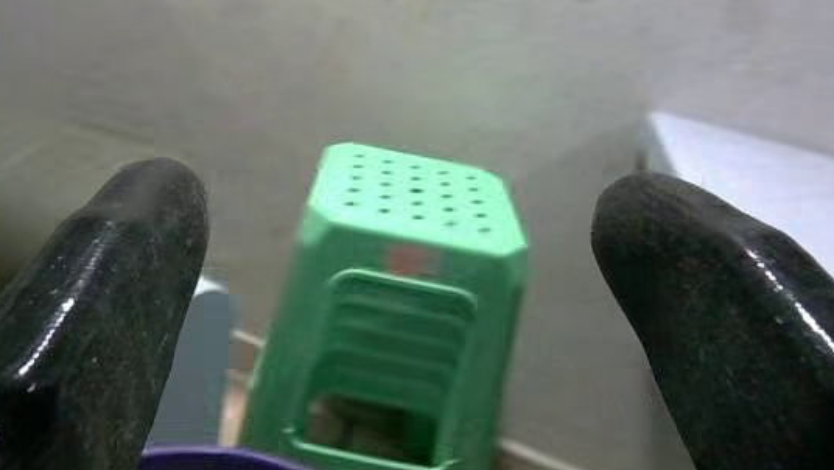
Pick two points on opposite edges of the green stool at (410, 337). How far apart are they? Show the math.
Physical span ≈ 27.9 cm
Endpoints: (280, 314), (508, 355)
Span in pixels = √((508 - 280)² + (355 - 314)²) = 232 px
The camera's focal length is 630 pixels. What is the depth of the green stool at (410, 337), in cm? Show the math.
Distance = focal length × physical span / span in pixels = 630 × 27.9 / 232 = 75.8 cm
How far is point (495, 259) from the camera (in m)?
0.732
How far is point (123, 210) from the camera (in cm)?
7.7
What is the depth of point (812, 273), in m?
0.068
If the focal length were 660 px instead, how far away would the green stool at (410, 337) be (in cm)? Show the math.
Distance = focal length × physical span / span in pixels = 660 × 27.9 / 232 = 79.4 cm
